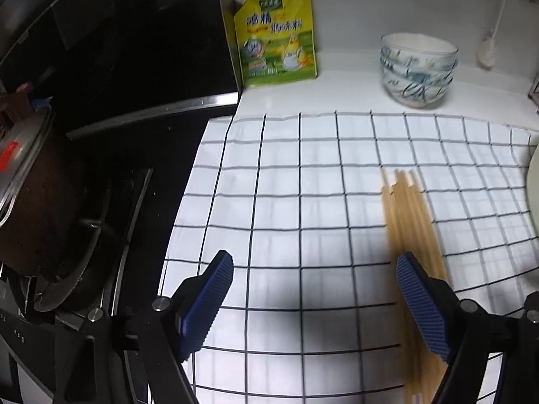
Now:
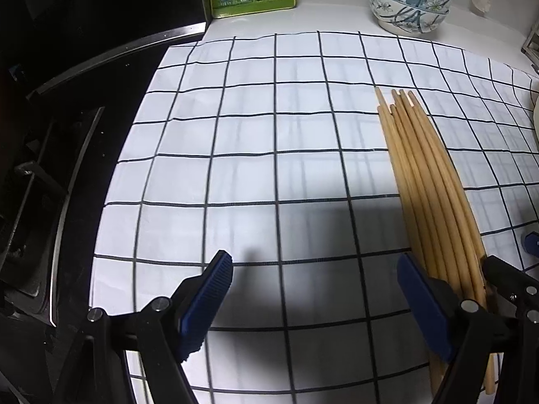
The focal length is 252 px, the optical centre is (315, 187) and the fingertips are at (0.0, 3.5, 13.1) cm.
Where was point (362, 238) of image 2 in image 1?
[360, 294]
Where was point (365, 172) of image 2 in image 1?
[366, 245]
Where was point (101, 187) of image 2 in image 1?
[161, 243]
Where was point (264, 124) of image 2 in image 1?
[291, 205]
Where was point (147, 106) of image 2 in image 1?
[195, 179]
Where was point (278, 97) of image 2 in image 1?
[302, 179]
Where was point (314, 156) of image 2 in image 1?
[328, 233]
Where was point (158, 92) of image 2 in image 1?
[204, 168]
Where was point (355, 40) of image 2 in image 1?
[367, 121]
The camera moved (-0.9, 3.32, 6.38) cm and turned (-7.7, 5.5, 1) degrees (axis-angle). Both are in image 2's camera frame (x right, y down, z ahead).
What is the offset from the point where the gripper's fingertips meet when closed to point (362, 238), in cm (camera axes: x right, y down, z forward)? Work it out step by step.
Match in image 1: (360, 294)
Lens distortion: too large to triangulate
Estimated depth ≈ 15.2 cm
Right of the camera = (x − centre x) × depth / focal length = (362 − 315) × 15.2 / 252 = 2.8 cm
Down from the camera = (y − centre y) × depth / focal length = (238 − 187) × 15.2 / 252 = 3.1 cm
From the fingertips = (right, down, depth) − fingertips = (2.8, 3.1, 15.2) − (0.0, 3.5, 13.1) = (2.8, -0.4, 2.1) cm
Between the fingers? no
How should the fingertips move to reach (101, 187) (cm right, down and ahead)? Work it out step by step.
Match in image 1: (161, 243)
Lens distortion: too large to triangulate
Estimated depth ≈ 15.5 cm
Right of the camera ≈ -18.0 cm
Down from the camera ≈ 0.0 cm
From the fingertips = (right, down, depth) − fingertips = (-18.0, 0.0, 15.5) − (0.0, 3.5, 13.1) = (-18.0, -3.5, 2.4) cm
Between the fingers? no
